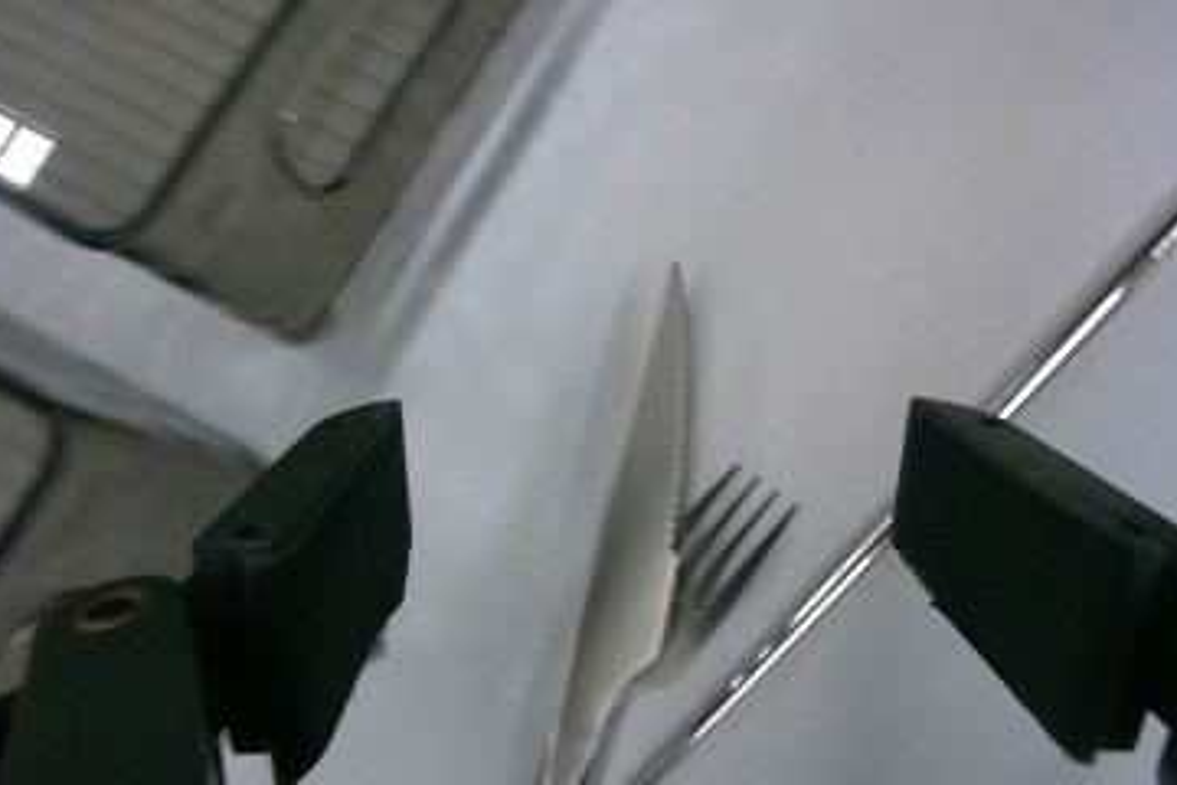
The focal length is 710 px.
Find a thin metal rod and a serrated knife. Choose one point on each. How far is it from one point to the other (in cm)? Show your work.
Thin metal rod: at (841, 577), depth ≈ 18.1 cm
Serrated knife: at (635, 564), depth ≈ 17.5 cm
Gap across the image ≈ 5.3 cm
Depth gap = 18.1 − 17.5 = 0.6 cm
Distance = √(gap across the image² + depth gap²) = √(5.3² + 0.6²) = 5.3 cm
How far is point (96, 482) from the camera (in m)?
0.13
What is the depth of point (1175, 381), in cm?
18.4
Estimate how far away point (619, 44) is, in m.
0.21
